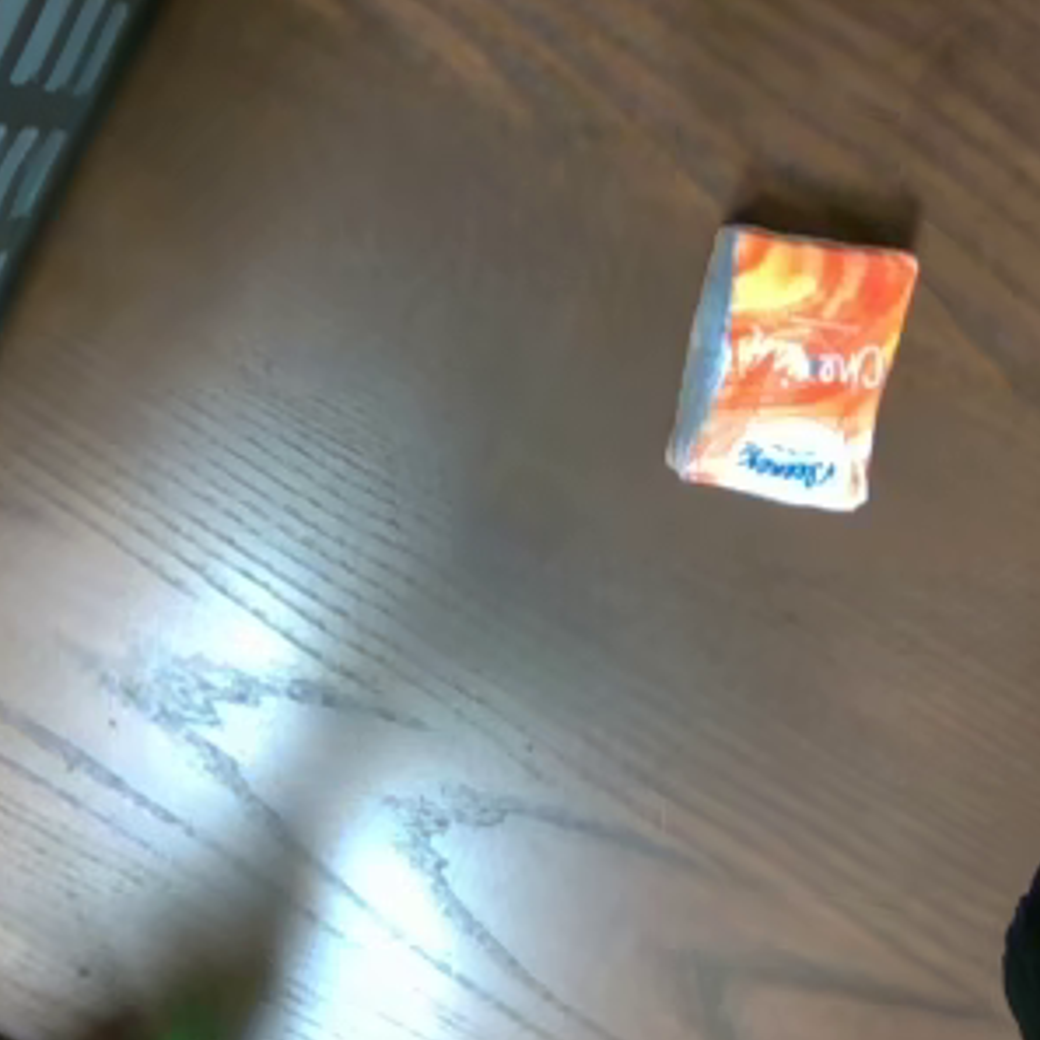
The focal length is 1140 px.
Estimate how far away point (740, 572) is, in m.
0.362
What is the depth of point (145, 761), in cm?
39.0
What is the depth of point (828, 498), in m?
0.333
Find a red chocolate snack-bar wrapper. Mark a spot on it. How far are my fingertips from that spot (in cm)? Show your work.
Where the fingertips would meet: pixel (448, 920), depth ≈ 9.5 cm
Red chocolate snack-bar wrapper: pixel (807, 299), depth ≈ 31.6 cm
Ahead = object depth - fingertip depth = 31.6 - 9.5 = 22.1 cm
Right of the fingertips ≈ 9.8 cm
Down from the fingertips ≈ -9.5 cm
Total distance = sqrt(ahead^2 + right^2 + down^2) = sqrt(22.1^2 + 9.8^2 + (-9.5)^2) = 26.0 cm
